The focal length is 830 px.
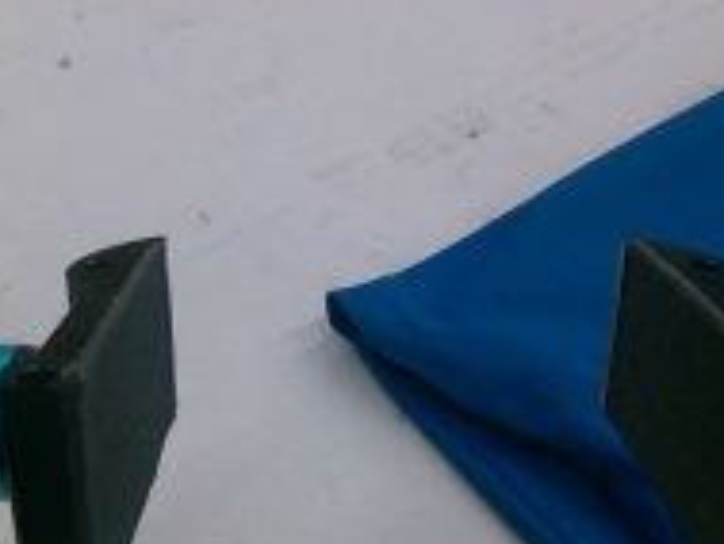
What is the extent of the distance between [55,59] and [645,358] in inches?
10.34

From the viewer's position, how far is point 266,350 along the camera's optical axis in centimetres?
21.6

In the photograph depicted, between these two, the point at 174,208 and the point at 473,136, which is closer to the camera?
the point at 174,208

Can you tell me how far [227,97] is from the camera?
0.293 metres

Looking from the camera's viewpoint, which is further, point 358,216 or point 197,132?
point 197,132

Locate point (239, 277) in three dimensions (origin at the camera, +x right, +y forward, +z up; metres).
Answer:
(-0.035, 0.233, -0.002)

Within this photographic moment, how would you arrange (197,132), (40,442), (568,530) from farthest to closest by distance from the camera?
(197,132) > (568,530) > (40,442)

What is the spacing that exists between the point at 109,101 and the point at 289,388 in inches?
5.47

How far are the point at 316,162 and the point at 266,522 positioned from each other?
0.415ft

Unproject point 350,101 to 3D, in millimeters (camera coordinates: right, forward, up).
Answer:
(-5, 295, 60)

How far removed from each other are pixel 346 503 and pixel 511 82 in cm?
18.0

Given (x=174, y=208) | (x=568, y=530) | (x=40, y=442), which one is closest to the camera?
(x=40, y=442)

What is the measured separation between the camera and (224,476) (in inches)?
7.48

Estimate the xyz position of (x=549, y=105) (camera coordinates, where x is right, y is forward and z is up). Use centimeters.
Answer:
(6.6, 30.0, 5.9)

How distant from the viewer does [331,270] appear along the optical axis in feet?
0.778

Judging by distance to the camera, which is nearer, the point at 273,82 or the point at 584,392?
the point at 584,392

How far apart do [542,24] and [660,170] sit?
9.9cm

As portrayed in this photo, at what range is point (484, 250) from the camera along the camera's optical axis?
240 mm

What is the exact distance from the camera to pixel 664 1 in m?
0.356

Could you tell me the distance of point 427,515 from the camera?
18.7 centimetres

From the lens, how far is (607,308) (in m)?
0.229

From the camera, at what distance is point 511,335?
211 mm

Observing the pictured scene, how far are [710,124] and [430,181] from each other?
0.330 feet
